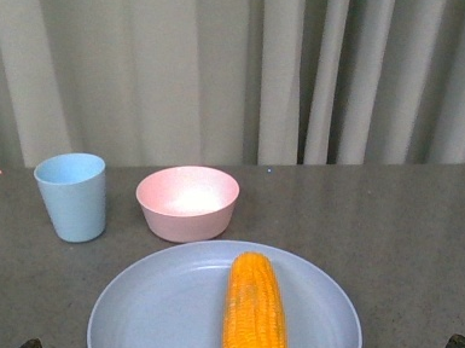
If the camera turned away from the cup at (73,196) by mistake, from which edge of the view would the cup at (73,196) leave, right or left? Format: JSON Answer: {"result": "left"}
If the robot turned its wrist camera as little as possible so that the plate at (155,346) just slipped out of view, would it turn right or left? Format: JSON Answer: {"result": "right"}
